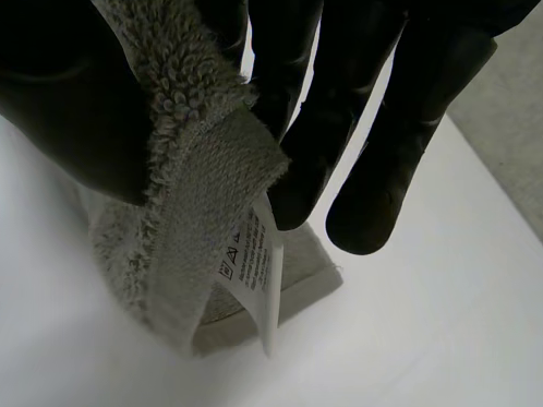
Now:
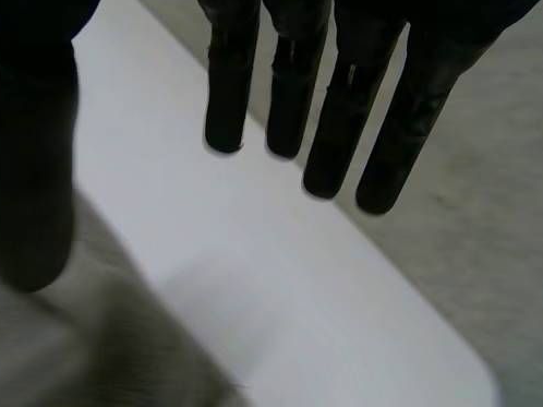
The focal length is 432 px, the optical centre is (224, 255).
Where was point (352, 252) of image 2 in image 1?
[469, 177]
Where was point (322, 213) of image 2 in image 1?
[446, 138]
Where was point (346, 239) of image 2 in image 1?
[465, 165]
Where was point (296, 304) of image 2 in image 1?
[404, 200]
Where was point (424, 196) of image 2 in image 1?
out of view
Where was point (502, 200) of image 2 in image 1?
out of view
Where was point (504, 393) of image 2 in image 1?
out of view
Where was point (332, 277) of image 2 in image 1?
[443, 190]
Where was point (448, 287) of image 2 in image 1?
out of view
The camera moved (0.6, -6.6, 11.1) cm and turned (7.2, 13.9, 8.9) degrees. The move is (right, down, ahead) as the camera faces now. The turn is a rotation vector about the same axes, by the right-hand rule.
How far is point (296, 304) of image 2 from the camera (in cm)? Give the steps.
Same point in image 1: (404, 200)
Lens distortion: small
Corrected for the turn = (404, 200) rotated by (-7.2, -13.9, -8.9) degrees = (284, 239)
Parallax in y = 239 - 304 = -65 px
Pixels from centre = 239 - 255 = -16 px
Depth = (focal length * move down - pixels from centre * move ahead) / parallax = (432 * (-6.6) - (-16) * 11.1) / (-65) = (-2851.2 - (-177.6)) / (-65) = -2673.6 / (-65) = 41.1 cm
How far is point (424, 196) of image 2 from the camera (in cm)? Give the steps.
Same point in image 1: out of view, so can't triangulate
Depth by eye ≈ 58.0 cm
